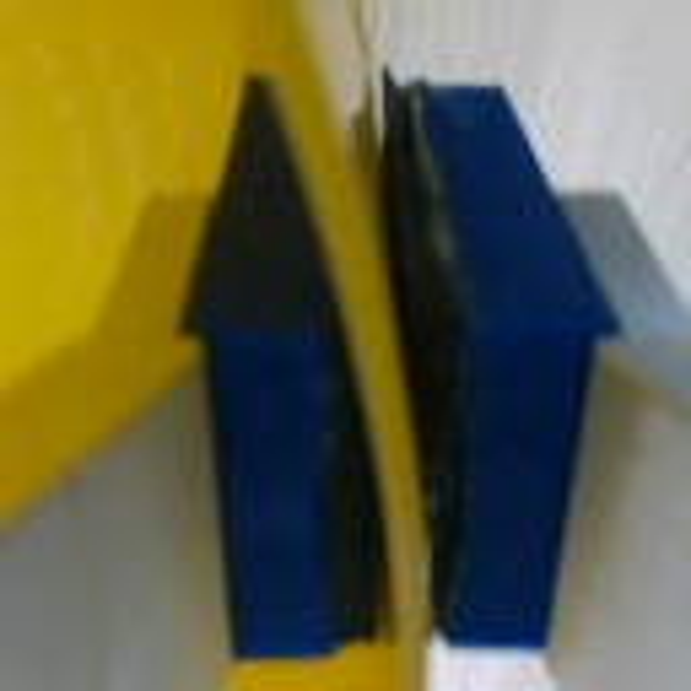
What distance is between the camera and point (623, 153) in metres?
0.297

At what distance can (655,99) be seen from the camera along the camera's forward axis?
0.288 metres

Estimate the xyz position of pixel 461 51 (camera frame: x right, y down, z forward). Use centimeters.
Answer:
(5.0, -9.5, 29.1)

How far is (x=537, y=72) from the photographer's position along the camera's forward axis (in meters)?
0.291

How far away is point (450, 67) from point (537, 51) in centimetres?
3.7

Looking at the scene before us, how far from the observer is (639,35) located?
0.281m

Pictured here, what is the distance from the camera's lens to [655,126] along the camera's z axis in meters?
0.292

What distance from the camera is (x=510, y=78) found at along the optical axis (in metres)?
0.293

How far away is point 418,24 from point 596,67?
77mm

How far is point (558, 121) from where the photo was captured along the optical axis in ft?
0.971

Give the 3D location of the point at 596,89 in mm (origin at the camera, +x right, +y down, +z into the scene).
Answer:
(108, -82, 290)

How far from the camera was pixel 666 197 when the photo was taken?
0.989 feet

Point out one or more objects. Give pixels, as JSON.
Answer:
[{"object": "yellow dish", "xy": [110, 218]}]
